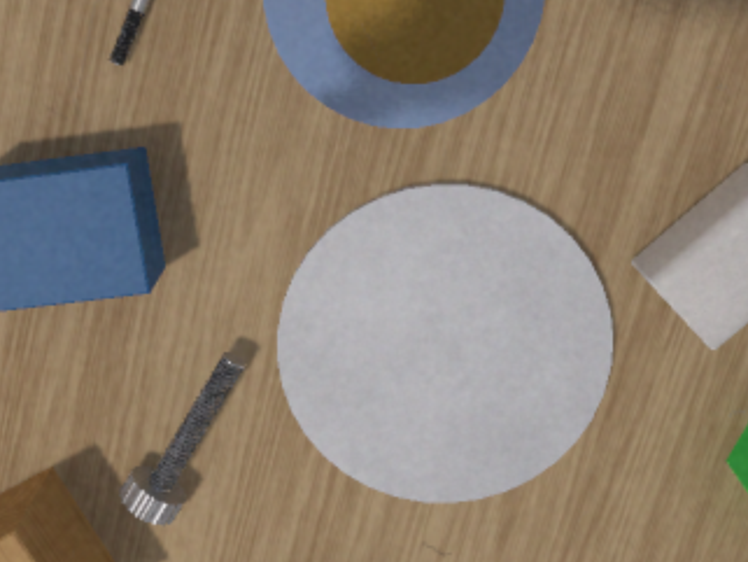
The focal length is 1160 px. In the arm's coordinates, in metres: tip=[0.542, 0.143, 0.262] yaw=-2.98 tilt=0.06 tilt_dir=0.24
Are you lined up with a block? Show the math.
Block: pixel (64, 229)
Where the gripper would land: (352, 200)
Error right in the image ≈ -0.079 m
Error up in the image ≈ -0.004 m
Image right, in the arm's axes = (cos(yaw), sin(yaw)) = (cos(-2.98), sin(-2.98)) = (-0.987, -0.161)
Image up, in the arm's axes = (-sin(yaw), cos(yaw)) = (0.161, -0.987)
Move = error right · image right + error up · image up = -0.079 · (-0.987, -0.161) + (-0.004) · (0.161, -0.987) = (0.077, 0.017) m
New position = tip + move = (0.542, 0.143) + (0.077, 0.017) = (0.619, 0.160) m
Length of the move = √(0.077² + 0.017²) = 0.079 m
Lined up (within 0.02 m)? 0.079 ≥ 0.02, so no
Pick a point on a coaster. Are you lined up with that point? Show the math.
Coaster: pixel (443, 343)
Where the gripper would land: (352, 200)
Error right in the image ≈ 0.028 m
Error up in the image ≈ -0.043 m
Image right, in the arm's axes = (cos(yaw), sin(yaw)) = (cos(-2.98), sin(-2.98)) = (-0.987, -0.161)
Image up, in the arm's axes = (-sin(yaw), cos(yaw)) = (0.161, -0.987)
Move = error right · image right + error up · image up = 0.028 · (-0.987, -0.161) + (-0.043) · (0.161, -0.987) = (-0.035, 0.038) m
New position = tip + move = (0.542, 0.143) + (-0.035, 0.038) = (0.507, 0.181) m
Length of the move = √((-0.035)² + 0.038²) = 0.052 m
Lined up (within 0.02 m)? 0.052 ≥ 0.02, so no
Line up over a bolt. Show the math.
Bolt: pixel (138, 3)
Where the gripper would land: (352, 200)
Error right in the image ≈ -0.062 m
Error up in the image ≈ 0.056 m
Image right, in the arm's axes = (cos(yaw), sin(yaw)) = (cos(-2.98), sin(-2.98)) = (-0.987, -0.161)
Image up, in the arm's axes = (-sin(yaw), cos(yaw)) = (0.161, -0.987)
Move = error right · image right + error up · image up = -0.062 · (-0.987, -0.161) + 0.056 · (0.161, -0.987) = (0.070, -0.045) m
New position = tip + move = (0.542, 0.143) + (0.070, -0.045) = (0.612, 0.098) m
Length of the move = √(0.070² + (-0.045)²) = 0.083 m
Lined up to begin with (within 0.02 m)? 0.083 ≥ 0.02, so no
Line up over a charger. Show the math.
Charger: pixel (744, 246)
Where the gripper would land: (352, 200)
Error right in the image ≈ 0.106 m
Error up in the image ≈ -0.004 m
Image right, in the arm's axes = (cos(yaw), sin(yaw)) = (cos(-2.98), sin(-2.98)) = (-0.987, -0.161)
Image up, in the arm's axes = (-sin(yaw), cos(yaw)) = (0.161, -0.987)
Move = error right · image right + error up · image up = 0.106 · (-0.987, -0.161) + (-0.004) · (0.161, -0.987) = (-0.105, -0.013) m
New position = tip + move = (0.542, 0.143) + (-0.105, -0.013) = (0.437, 0.130) m
Length of the move = √((-0.105)² + (-0.013)²) = 0.106 m
Lined up to begin with (within 0.02 m)? 0.106 ≥ 0.02, so no
